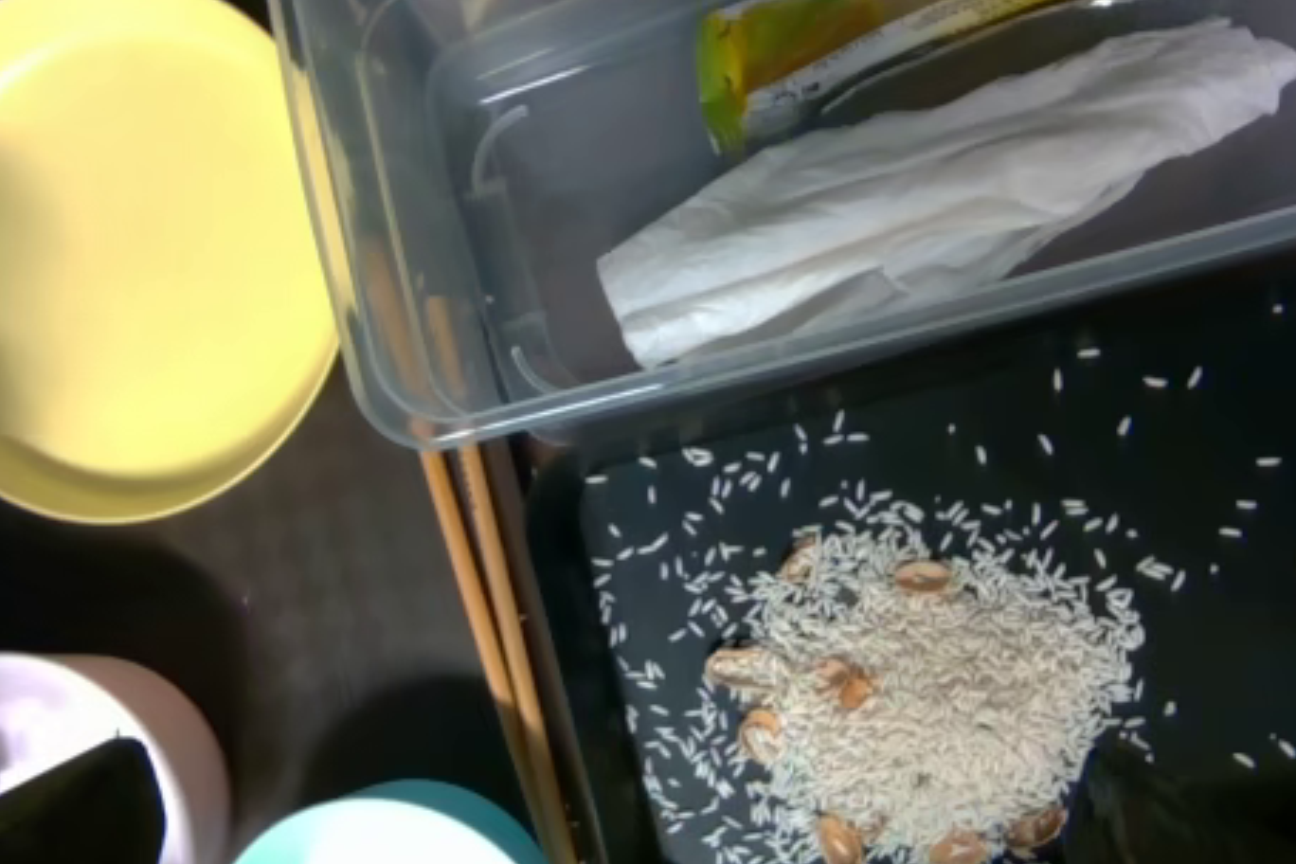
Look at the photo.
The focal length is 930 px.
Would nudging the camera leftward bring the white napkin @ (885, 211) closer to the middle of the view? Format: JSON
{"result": "no"}
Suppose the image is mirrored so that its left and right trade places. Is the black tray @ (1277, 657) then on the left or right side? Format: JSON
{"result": "left"}
